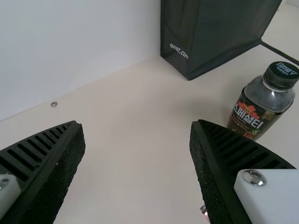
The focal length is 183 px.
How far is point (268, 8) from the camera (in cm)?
44.2
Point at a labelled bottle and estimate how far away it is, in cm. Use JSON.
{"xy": [257, 105], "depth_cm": 27.1}
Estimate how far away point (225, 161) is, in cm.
8.3
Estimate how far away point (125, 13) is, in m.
0.40
